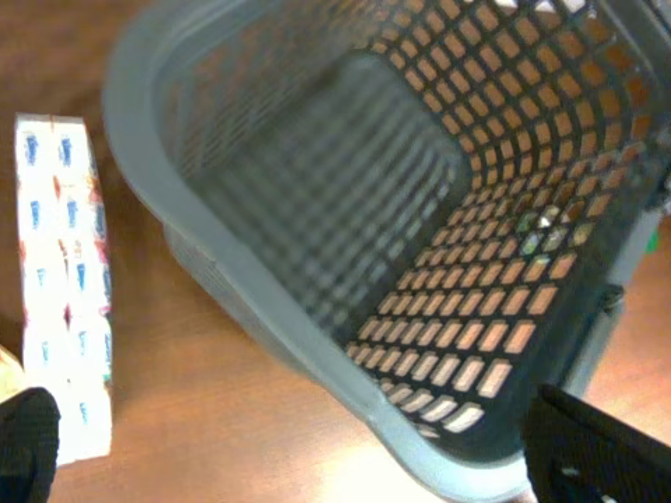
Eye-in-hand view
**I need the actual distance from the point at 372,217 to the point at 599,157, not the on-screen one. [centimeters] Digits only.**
23.3

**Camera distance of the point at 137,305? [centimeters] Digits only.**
42.5

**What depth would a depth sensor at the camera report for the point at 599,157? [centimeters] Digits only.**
45.3

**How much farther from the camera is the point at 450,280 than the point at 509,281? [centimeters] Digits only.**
7.1

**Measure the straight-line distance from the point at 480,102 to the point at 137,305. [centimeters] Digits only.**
46.2

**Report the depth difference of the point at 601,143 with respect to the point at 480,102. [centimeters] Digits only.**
-10.3

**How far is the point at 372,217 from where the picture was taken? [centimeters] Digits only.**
53.3

